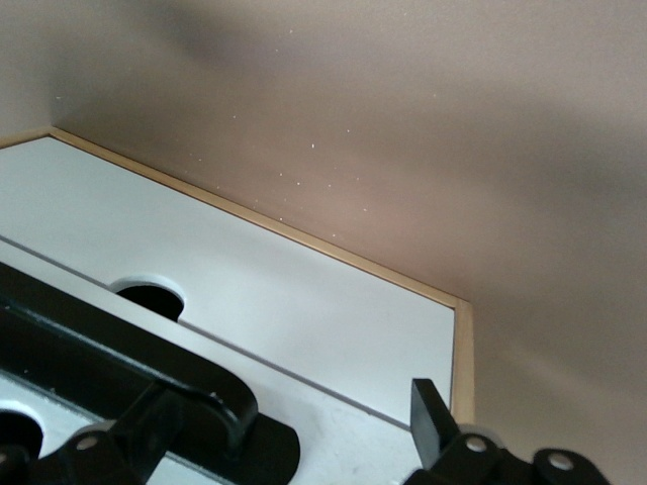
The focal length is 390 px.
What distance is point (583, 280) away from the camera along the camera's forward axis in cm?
23.2

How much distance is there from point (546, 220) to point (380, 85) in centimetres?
12.1

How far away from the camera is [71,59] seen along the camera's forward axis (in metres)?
0.264

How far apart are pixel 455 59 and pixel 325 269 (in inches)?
5.47

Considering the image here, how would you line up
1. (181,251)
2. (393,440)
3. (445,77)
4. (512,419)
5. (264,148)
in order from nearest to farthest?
1. (393,440)
2. (445,77)
3. (181,251)
4. (264,148)
5. (512,419)

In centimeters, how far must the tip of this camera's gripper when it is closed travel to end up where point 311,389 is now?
1.3

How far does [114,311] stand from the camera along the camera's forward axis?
0.178 meters

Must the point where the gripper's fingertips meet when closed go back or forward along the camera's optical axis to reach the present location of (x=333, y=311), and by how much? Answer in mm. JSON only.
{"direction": "forward", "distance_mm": 57}

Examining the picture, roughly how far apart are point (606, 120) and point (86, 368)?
0.253 metres

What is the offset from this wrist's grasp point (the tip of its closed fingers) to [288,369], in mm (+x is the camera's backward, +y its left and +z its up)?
(-17, 7, 2)

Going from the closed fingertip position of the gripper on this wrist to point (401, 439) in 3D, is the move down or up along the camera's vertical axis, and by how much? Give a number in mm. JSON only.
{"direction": "down", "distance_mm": 24}

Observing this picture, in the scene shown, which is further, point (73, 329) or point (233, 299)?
point (233, 299)

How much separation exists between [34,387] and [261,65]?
193 millimetres

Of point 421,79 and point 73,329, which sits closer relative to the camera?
point 73,329

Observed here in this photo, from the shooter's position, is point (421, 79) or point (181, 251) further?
point (181, 251)

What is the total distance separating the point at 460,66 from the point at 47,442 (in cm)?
24.3

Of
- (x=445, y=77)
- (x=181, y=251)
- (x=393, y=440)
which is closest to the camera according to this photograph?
(x=393, y=440)

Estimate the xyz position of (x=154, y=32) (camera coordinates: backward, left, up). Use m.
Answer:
(-0.237, 0.105, 0.130)

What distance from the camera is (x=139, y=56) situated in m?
0.248

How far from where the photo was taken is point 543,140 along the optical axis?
202 millimetres

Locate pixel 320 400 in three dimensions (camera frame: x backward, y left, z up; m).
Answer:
(-0.172, 0.002, -0.069)

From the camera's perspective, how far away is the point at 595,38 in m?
0.176

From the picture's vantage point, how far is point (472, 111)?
20.6cm

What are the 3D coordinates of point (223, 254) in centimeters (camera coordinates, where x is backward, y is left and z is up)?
(-23.6, 6.1, -0.6)

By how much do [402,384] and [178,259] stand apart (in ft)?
0.455

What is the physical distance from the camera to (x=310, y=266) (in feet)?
0.819

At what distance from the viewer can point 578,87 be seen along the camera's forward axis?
18.7 cm
